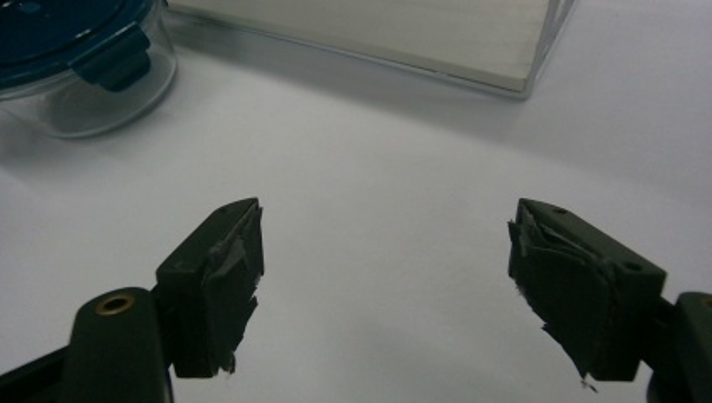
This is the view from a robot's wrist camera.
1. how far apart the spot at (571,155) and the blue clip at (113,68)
The distance of the spot at (571,155) from the blue clip at (113,68) is about 11.5 in.
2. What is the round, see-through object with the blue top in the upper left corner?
Container
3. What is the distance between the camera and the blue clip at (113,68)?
Seen from the camera, the blue clip at (113,68) lies at a depth of 9.3 in.
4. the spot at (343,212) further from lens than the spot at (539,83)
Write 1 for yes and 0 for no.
0
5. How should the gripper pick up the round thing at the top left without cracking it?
Grip its sides gently and evenly.
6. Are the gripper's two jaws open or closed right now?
The two jaws are open, with nothing held between them.
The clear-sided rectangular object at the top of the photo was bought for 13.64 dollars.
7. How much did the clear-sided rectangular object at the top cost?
It cost 13.64 dollars.
